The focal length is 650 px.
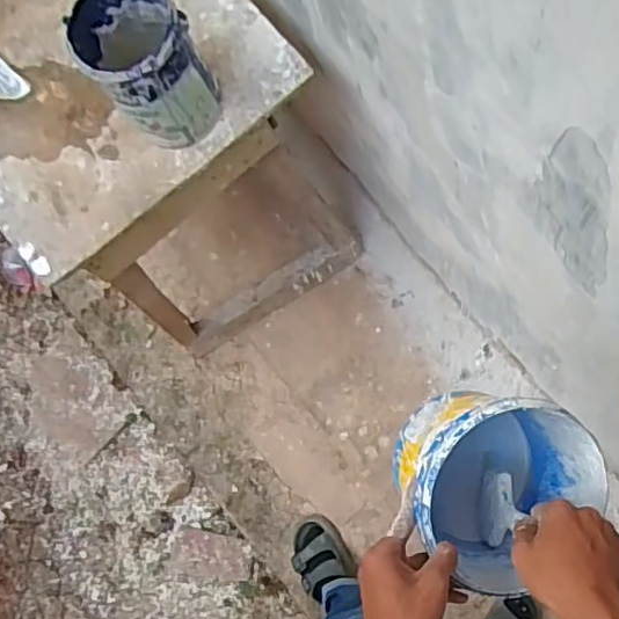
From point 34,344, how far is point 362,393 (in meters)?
0.913

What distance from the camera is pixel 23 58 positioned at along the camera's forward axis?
52.06 inches

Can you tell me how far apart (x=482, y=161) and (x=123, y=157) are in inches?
23.30

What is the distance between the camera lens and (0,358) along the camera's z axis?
190.9 centimetres

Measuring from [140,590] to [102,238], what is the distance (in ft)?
2.921

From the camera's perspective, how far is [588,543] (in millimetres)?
423

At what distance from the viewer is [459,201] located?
1105mm

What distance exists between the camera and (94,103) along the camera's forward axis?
49.67 inches

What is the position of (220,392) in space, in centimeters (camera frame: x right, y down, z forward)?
(-20.0, 21.3, 161.2)

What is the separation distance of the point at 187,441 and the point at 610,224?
1.166 m

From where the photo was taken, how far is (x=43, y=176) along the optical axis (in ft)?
4.068

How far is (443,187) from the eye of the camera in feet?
3.726

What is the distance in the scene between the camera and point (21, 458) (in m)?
1.781

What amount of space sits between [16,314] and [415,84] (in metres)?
1.370

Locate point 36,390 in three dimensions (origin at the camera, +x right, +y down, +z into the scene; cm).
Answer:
(-69.0, 23.7, 184.4)

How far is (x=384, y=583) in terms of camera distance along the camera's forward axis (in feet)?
1.452

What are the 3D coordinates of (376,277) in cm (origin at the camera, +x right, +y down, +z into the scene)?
(16.9, -6.0, 160.0)
